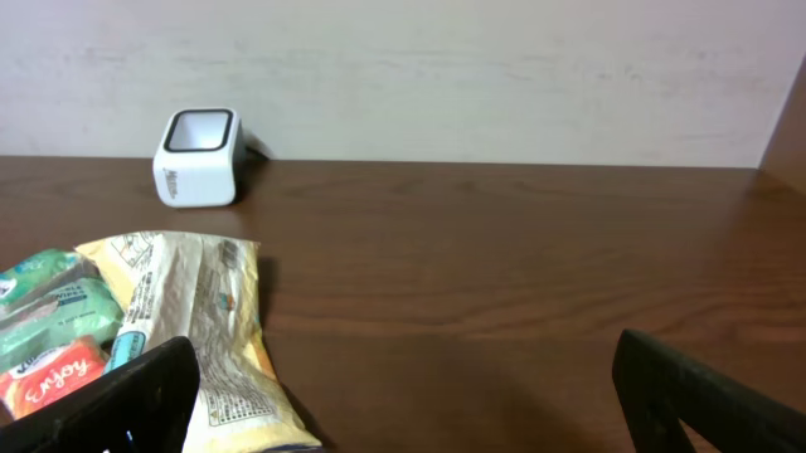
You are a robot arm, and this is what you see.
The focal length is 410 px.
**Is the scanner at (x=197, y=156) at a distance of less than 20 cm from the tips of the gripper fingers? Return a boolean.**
false

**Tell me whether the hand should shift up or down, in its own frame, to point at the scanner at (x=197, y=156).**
down

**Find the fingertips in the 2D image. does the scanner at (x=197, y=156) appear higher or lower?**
higher

